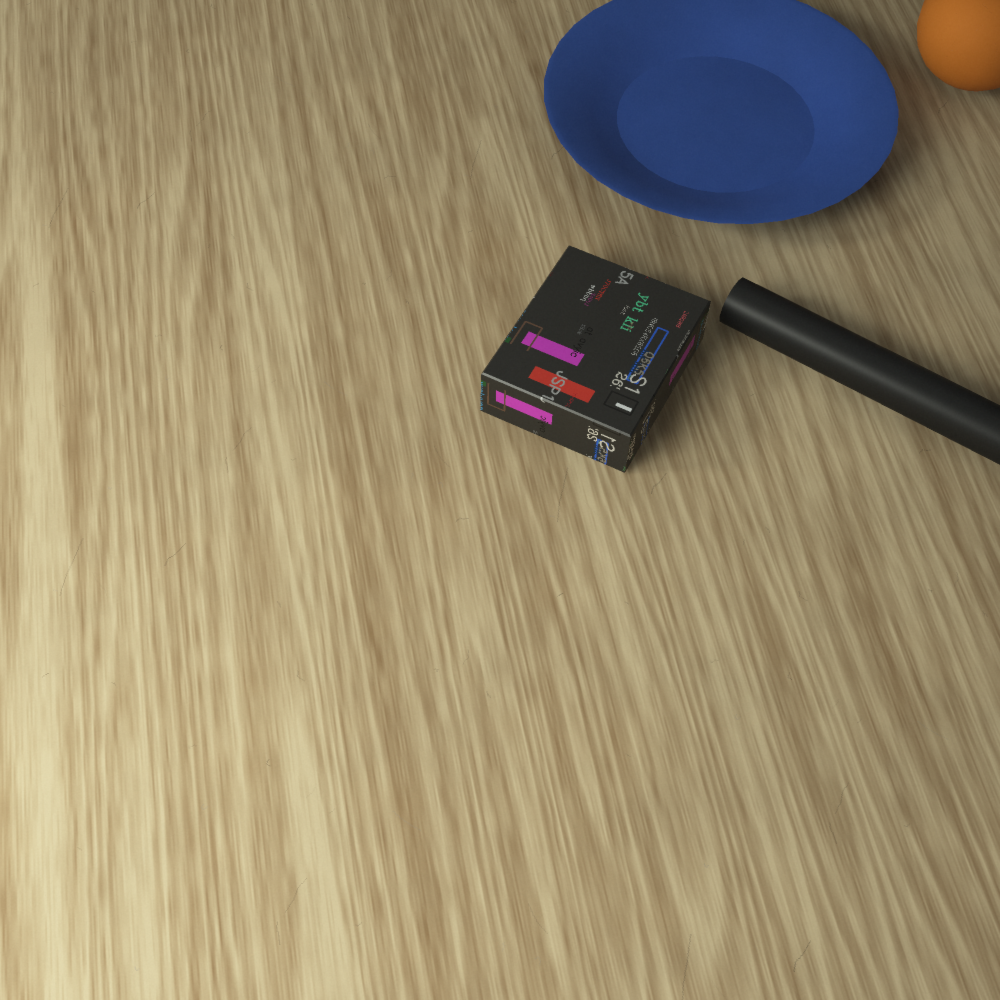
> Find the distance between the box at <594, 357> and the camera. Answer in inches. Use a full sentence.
In this image, the depth of the box at <594, 357> is roughly 27.2 in.
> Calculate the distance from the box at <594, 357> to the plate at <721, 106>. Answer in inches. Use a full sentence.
Between the box at <594, 357> and the plate at <721, 106>, the distance is 8.6 in.
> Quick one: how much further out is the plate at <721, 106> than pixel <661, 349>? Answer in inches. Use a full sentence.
The range offset of the plate at <721, 106> beyond pixel <661, 349> is 5.2 in.
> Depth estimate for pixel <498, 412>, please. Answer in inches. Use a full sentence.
The picture puts pixel <498, 412> at a depth of 27.7 in.
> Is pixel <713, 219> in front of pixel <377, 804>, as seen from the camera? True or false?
False
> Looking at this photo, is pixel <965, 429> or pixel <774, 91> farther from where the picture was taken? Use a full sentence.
Measured from the camera, the farther of pixel <965, 429> and pixel <774, 91> is pixel <774, 91>.
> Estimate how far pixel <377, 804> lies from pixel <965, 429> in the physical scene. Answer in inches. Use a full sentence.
Pixel <377, 804> lies at a distance from pixel <965, 429> of about 12.6 in.
